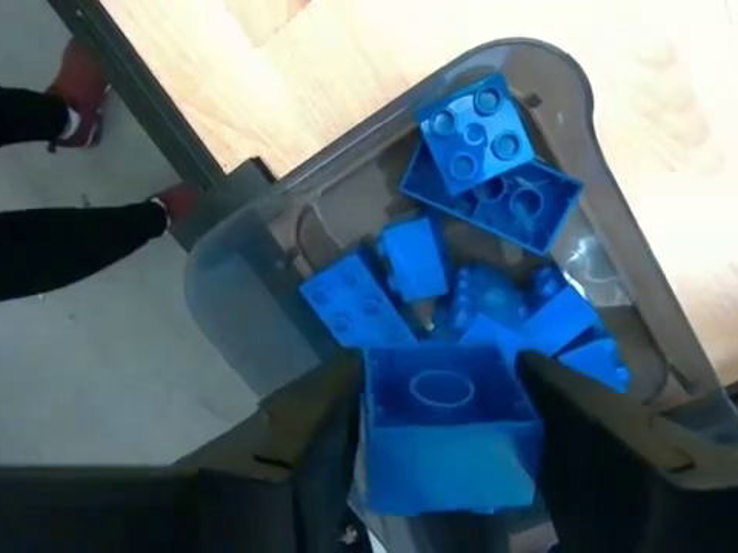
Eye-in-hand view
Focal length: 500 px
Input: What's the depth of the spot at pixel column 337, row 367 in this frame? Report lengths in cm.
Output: 9 centimetres
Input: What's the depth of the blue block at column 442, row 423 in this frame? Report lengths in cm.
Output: 9 centimetres
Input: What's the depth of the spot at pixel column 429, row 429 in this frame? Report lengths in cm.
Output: 8 centimetres
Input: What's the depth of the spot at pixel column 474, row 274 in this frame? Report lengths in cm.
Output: 20 centimetres
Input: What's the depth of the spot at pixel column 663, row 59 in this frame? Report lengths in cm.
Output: 18 centimetres
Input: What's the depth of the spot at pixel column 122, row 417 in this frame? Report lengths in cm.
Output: 135 centimetres
